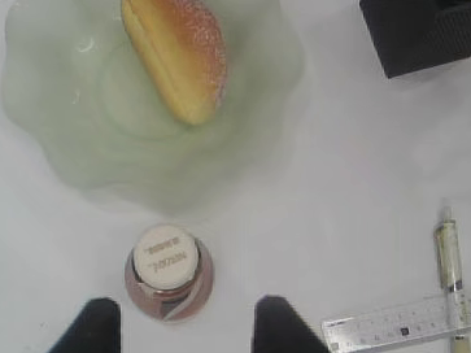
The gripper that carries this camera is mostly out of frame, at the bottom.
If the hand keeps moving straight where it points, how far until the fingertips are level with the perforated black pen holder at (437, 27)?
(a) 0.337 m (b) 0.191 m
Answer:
(a) 0.337 m
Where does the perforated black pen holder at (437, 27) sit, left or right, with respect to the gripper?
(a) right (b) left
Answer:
(a) right
